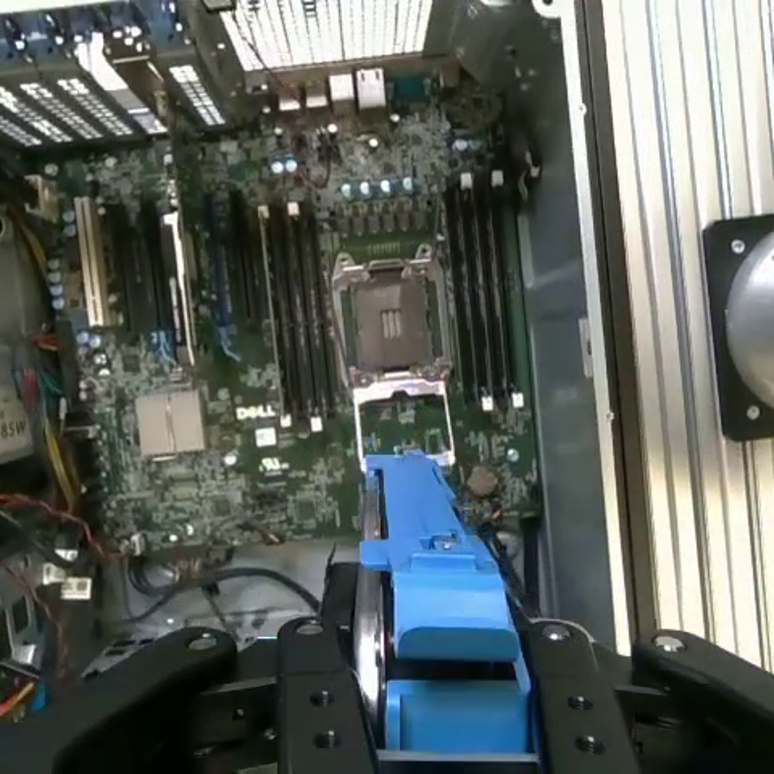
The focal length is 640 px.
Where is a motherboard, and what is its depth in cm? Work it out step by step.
Position in the image: (287, 294)
Edge pixels: (72, 340), (522, 295)
Apparent size = sqrt((522 - 72)^2 + (340 - 295)^2) = 452 px
Real size ≈ 31.0 cm
Distance = focal length * real size / apparent size = 640 * 31.0 / 452 = 43.9 cm
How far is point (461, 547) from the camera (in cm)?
12.3
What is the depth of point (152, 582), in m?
0.462
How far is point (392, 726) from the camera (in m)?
0.098
